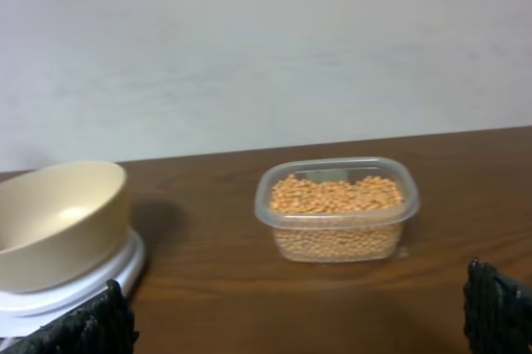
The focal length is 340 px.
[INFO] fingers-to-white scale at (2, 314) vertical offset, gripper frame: 17cm down.
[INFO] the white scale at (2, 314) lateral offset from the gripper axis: 26cm left.
